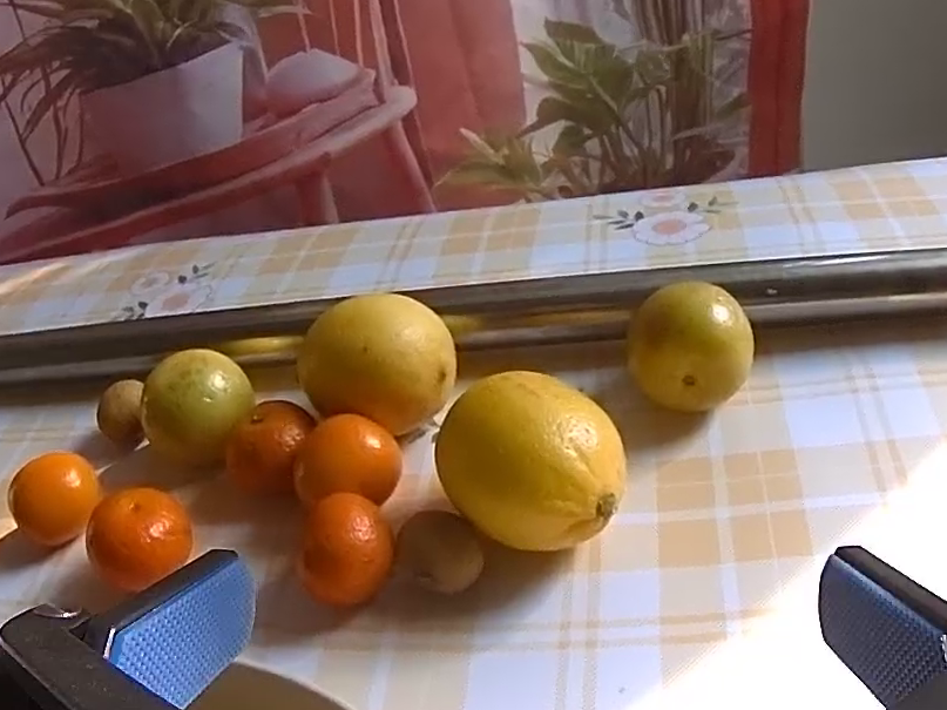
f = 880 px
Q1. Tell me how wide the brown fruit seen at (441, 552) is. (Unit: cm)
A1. 2.8 centimeters

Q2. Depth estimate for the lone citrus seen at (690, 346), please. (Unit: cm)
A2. 30.4 centimeters

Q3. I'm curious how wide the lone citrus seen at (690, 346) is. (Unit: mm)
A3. 46 millimeters

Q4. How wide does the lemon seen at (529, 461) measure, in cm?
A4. 6.1 centimeters

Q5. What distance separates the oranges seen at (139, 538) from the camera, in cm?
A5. 27.4 centimeters

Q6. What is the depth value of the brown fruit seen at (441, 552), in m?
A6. 0.265 meters

